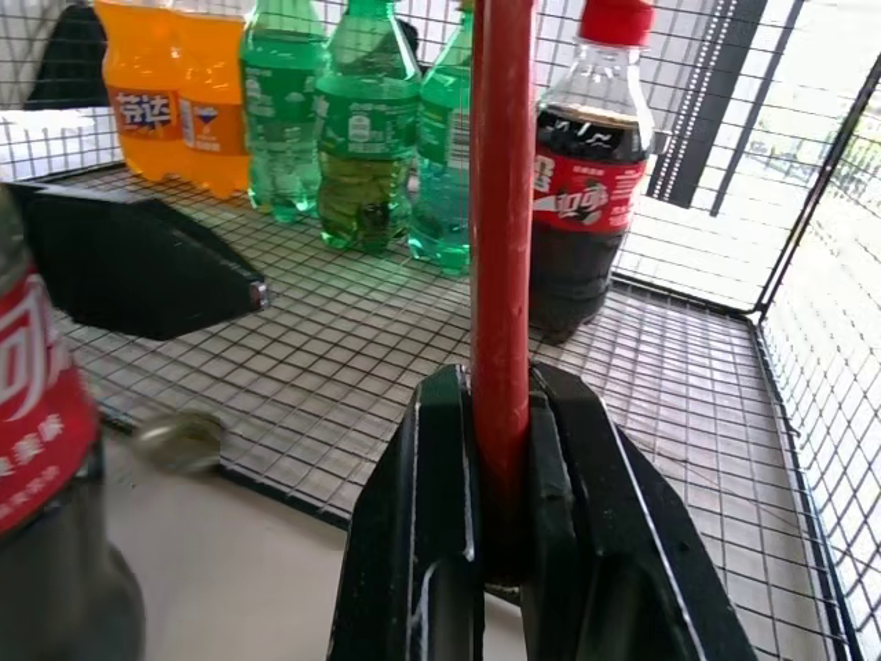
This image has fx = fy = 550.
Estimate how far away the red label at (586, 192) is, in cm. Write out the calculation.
Physical span ≈ 3.0 cm
Edges: (581, 231), (591, 161)
Span in pixels = √((591 - 581)² + (231 - 161)²) = 71 px
Distance from the camera = focal length × physical span / span in pixels = 550 × 3.0 / 71 = 23.2 cm
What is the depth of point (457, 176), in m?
0.300
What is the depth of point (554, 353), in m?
0.279
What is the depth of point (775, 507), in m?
0.206
